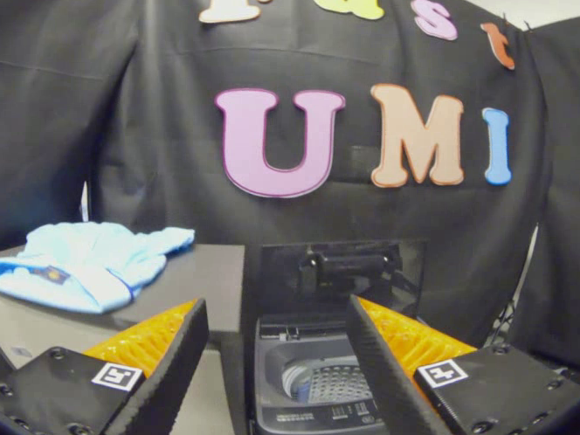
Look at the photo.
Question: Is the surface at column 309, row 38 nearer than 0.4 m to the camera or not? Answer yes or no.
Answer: no

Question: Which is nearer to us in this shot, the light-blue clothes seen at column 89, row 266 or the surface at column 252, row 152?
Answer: light-blue clothes seen at column 89, row 266

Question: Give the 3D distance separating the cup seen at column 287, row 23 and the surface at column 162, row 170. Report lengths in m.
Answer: not in the image

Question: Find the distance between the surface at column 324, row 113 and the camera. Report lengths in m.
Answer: 0.648

